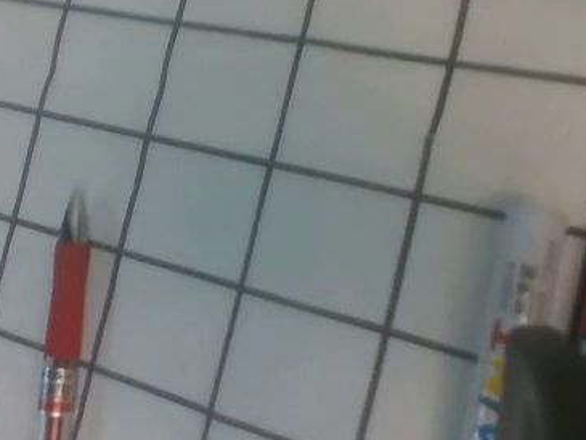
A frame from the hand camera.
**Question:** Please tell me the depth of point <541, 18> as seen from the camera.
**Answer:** 27.7 cm

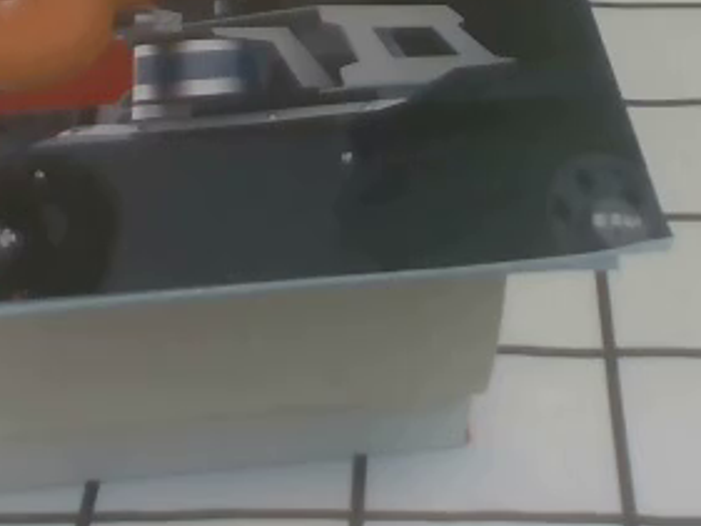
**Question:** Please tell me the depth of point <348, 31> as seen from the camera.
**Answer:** 27.3 cm

